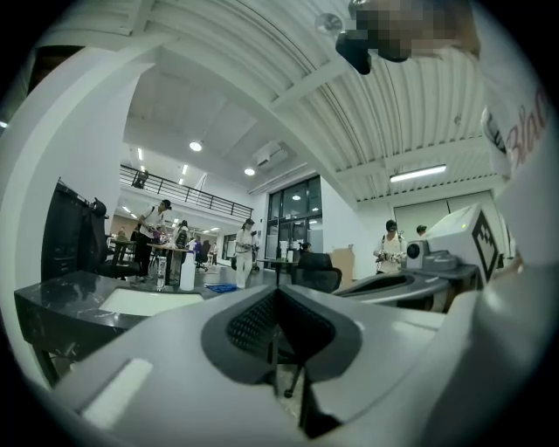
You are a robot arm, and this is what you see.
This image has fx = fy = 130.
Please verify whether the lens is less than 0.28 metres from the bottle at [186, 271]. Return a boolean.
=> false
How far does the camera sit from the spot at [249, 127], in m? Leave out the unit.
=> 4.33
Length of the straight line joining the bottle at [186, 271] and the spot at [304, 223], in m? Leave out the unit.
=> 5.17
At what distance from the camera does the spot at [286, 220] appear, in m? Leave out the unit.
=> 6.25
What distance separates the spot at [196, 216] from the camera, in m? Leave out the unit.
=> 5.31
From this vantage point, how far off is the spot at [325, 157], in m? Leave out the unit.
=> 2.08
